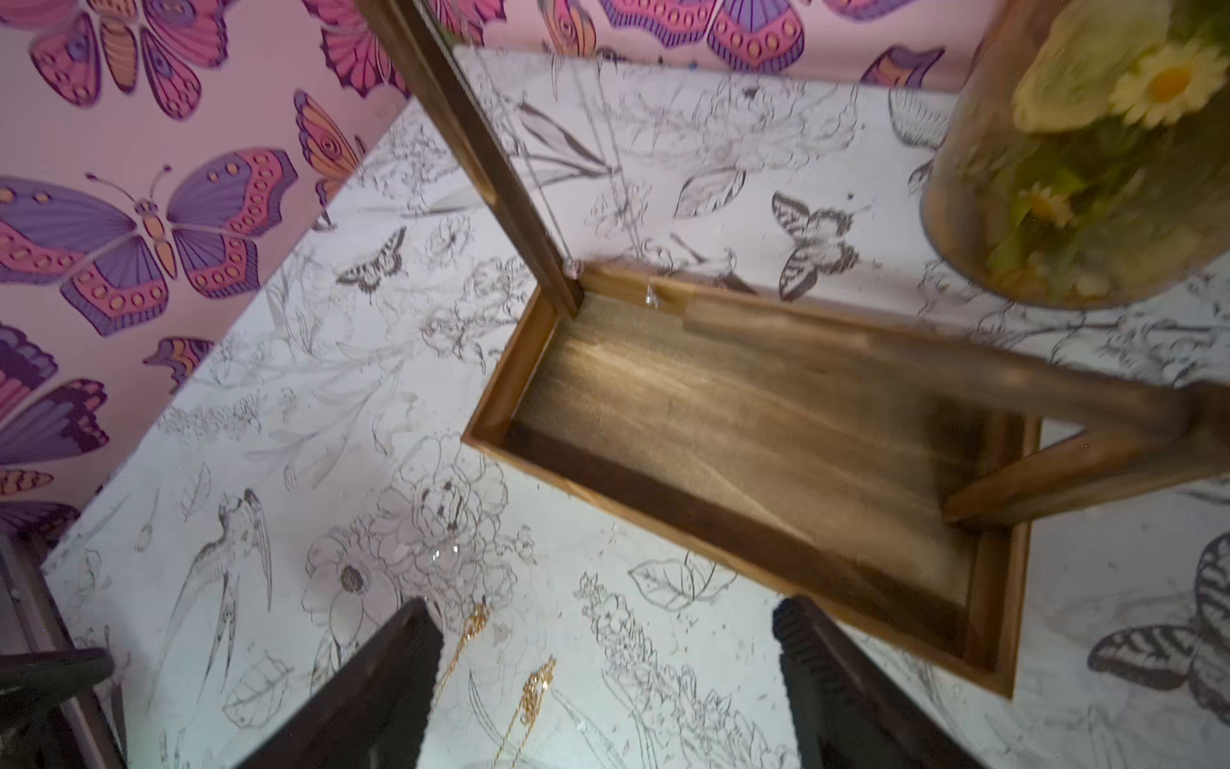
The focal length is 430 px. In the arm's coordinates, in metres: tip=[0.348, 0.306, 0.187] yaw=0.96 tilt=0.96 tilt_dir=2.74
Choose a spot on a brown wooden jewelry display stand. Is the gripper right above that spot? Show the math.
Brown wooden jewelry display stand: pixel (817, 444)
Where the gripper would land: (695, 616)
Error right in the picture ≈ 0.082 m
Error up in the picture ≈ 0.088 m
Picture right, in the arm's axes = (cos(yaw), sin(yaw)) = (cos(0.96), sin(0.96)) = (0.574, 0.819)
Picture up, in the arm's axes = (-sin(yaw), cos(yaw)) = (-0.819, 0.574)
Move = error right × picture right + error up × picture up = 0.082 × (0.574, 0.819) + 0.088 × (-0.819, 0.574) = (-0.025, 0.118) m
Target = tip + move = (0.348, 0.306) + (-0.025, 0.118) = (0.323, 0.424) m
Length of the move = √((-0.025)² + 0.118²) = 0.121 m
Lined up (within 0.02 m)? 0.121 ≥ 0.02, so no
